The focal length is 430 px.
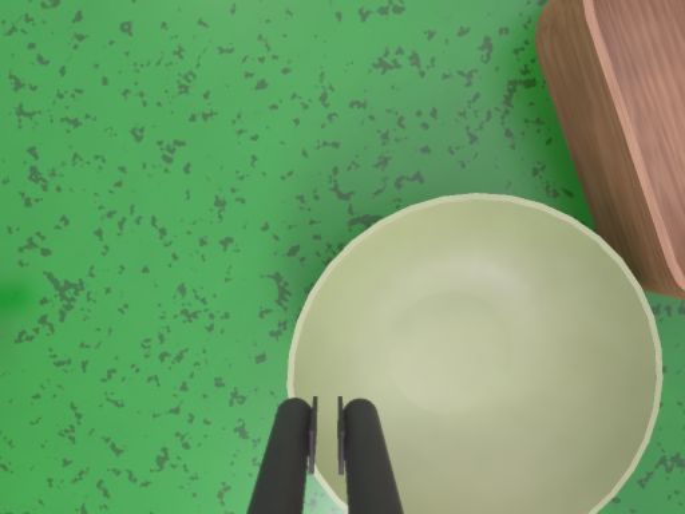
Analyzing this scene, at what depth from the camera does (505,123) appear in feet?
0.839

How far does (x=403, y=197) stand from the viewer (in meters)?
0.259

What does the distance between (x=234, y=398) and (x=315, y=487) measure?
76 mm

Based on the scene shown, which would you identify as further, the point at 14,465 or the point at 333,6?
the point at 14,465

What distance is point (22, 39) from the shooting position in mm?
251

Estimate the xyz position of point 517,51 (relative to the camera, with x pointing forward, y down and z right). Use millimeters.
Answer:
(253, -120, 102)

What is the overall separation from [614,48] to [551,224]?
12.2 centimetres

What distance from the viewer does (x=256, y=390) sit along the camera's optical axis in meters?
0.267

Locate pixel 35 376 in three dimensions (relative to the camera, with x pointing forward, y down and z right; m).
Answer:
(0.266, 0.074, -0.190)

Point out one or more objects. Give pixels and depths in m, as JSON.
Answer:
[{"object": "bowl", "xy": [483, 358], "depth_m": 0.262}]

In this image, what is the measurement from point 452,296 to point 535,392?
76 mm

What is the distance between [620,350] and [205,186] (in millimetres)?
249

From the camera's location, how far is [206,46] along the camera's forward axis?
0.252 m

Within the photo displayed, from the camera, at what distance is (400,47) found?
9.93 inches

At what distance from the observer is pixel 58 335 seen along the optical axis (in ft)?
0.868

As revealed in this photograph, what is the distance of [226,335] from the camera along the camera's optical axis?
26.5 centimetres
